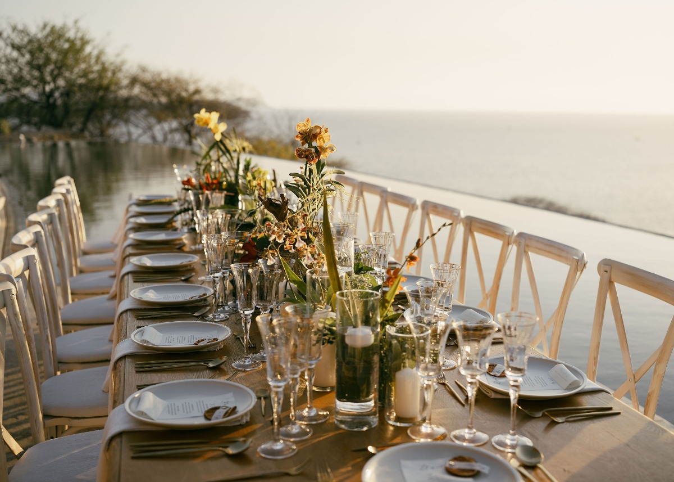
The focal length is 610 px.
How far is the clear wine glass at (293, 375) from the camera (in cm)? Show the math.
Edges: (295, 315), (295, 440)
Physical size ≈ 23.5 cm
Apparent size = 440 - 315 = 125 px
Distance from the camera = focal length * physical size / apparent size = 610 * 23.5 / 125 = 114.7 cm
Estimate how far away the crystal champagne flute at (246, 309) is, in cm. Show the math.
Edges: (245, 263), (247, 370)
Physical size ≈ 28.4 cm
Apparent size = sqrt((247 - 245)^2 + (370 - 263)^2) = 107 px
Distance from the camera = focal length * physical size / apparent size = 610 * 28.4 / 107 = 161.9 cm
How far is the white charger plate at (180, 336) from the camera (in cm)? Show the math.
Edges: (130, 335), (229, 335)
Physical size ≈ 29.6 cm
Apparent size = 229 - 130 = 99 px
Distance from the camera = focal length * physical size / apparent size = 610 * 29.6 / 99 = 182.4 cm
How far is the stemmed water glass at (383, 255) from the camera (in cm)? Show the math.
Edges: (372, 231), (383, 280)
Physical size ≈ 16.8 cm
Apparent size = sqrt((383 - 372)^2 + (280 - 231)^2) = 50 px
Distance from the camera = focal length * physical size / apparent size = 610 * 16.8 / 50 = 205.0 cm
